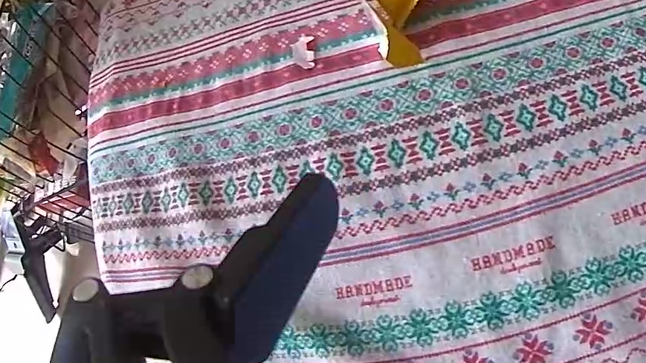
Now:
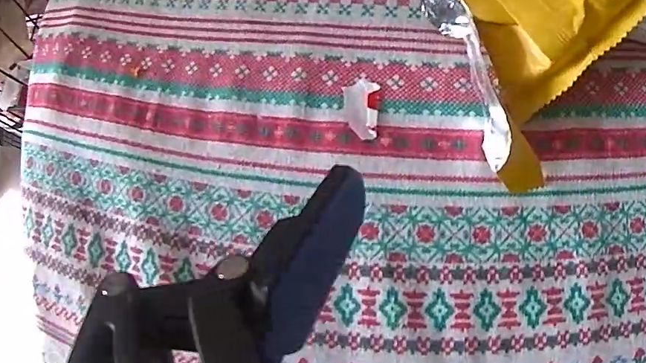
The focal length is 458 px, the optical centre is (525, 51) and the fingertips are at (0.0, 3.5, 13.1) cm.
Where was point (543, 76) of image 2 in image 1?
out of view
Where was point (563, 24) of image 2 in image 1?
out of view
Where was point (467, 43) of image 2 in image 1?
out of view
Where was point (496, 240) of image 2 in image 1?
[397, 106]
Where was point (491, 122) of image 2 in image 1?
[380, 33]
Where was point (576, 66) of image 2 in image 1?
out of view
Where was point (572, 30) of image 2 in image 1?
out of view
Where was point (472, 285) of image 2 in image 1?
[384, 138]
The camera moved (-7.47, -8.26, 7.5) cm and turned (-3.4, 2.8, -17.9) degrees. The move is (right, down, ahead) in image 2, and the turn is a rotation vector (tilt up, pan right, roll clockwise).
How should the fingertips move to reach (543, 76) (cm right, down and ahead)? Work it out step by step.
Same point in image 1: out of view, so can't triangulate
Estimated depth ≈ 18.5 cm
Right of the camera = (x - centre x) · depth / focal length = (543 - 525) · 18.5 / 458 = 0.7 cm
Down from the camera = (y - centre y) · depth / focal length = (76 - 51) · 18.5 / 458 = 1.0 cm
From the fingertips = (right, down, depth) - fingertips = (0.7, 1.0, 18.5) - (0.0, 3.5, 13.1) = (0.7, -2.5, 5.4) cm
Would the fingertips close on that exact spot? no
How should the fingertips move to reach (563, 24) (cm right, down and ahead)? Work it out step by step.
Same point in image 1: out of view, so can't triangulate
Estimated depth ≈ 17.1 cm
Right of the camera = (x - centre x) · depth / focal length = (563 - 525) · 17.1 / 458 = 1.4 cm
Down from the camera = (y - centre y) · depth / focal length = (24 - 51) · 17.1 / 458 = -1.0 cm
From the fingertips = (right, down, depth) - fingertips = (1.4, -1.0, 17.1) - (0.0, 3.5, 13.1) = (1.4, -4.5, 4.0) cm
Would the fingertips close on that exact spot? no
